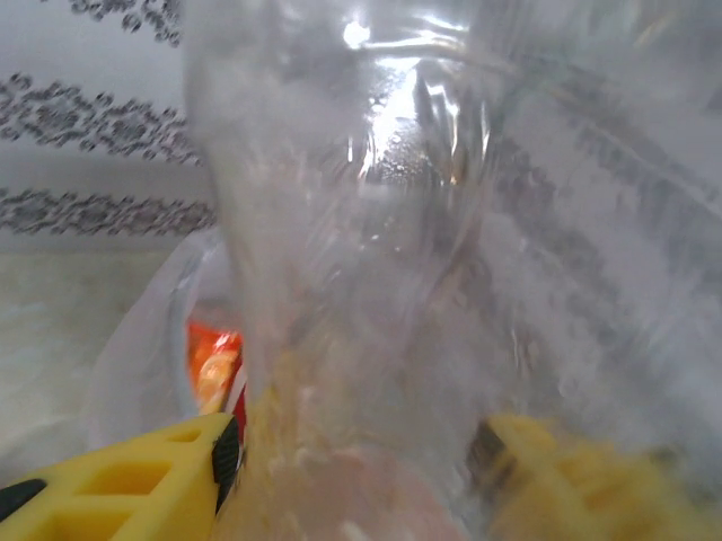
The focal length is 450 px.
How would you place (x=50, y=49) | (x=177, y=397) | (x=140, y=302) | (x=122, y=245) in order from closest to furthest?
1. (x=177, y=397)
2. (x=140, y=302)
3. (x=50, y=49)
4. (x=122, y=245)

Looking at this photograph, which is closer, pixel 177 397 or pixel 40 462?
pixel 177 397

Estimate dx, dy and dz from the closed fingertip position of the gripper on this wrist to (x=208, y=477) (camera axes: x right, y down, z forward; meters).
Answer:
(-0.026, 0.001, -0.017)

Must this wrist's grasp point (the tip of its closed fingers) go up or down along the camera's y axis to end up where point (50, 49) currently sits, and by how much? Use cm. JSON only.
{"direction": "up", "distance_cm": 20.4}

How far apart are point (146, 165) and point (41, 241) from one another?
6.18 inches

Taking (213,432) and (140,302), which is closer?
(213,432)

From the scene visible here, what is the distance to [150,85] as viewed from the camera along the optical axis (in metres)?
0.393

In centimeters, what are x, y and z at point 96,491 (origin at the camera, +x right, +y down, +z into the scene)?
(-4.0, 3.4, 6.9)

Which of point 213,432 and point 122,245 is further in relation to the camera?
point 122,245

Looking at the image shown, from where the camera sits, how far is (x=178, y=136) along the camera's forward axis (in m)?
0.458

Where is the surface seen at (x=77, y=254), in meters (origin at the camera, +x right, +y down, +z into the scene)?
(-0.338, -0.025, 0.539)

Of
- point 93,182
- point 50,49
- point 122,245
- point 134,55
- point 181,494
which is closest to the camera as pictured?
point 181,494

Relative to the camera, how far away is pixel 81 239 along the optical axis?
0.524 metres

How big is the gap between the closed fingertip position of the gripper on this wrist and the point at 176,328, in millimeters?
196

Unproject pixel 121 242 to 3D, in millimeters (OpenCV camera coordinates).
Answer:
(-296, -40, 562)

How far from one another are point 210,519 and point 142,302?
0.669 feet

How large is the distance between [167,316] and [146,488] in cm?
20.3

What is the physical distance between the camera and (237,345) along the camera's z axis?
36.1cm

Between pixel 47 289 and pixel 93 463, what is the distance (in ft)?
1.714

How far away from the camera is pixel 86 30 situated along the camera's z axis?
1.083 ft

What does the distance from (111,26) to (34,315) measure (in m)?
0.313

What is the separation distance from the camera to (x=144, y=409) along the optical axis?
8.92 inches

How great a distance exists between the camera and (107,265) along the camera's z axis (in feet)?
1.820

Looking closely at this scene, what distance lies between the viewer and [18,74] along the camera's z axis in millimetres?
336

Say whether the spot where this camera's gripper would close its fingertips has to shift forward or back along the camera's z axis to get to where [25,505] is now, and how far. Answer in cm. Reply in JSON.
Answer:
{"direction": "back", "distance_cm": 3.6}

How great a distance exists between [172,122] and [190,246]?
0.679ft

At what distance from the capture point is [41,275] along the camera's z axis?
1.632ft
